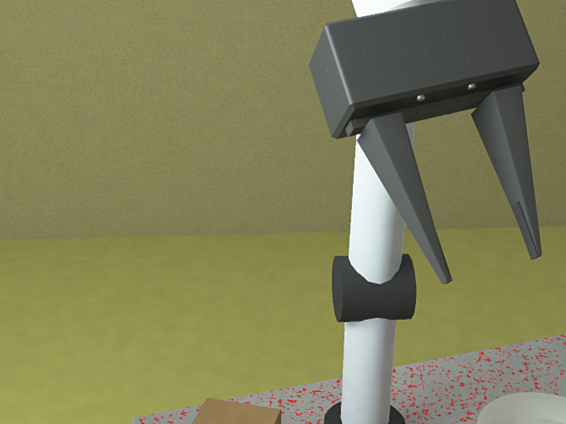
1. Which is nearer in depth, pixel x=347, y=383 or pixel x=365, y=68?
pixel x=365, y=68
2. Which is nearer in depth, pixel x=456, y=351 or pixel x=349, y=305?
pixel x=349, y=305
3. Which is nearer in depth, pixel x=524, y=394 or pixel x=365, y=371?
pixel x=365, y=371
4. Pixel x=256, y=416 is how far from the camera? Give it in mm.
about 871 mm
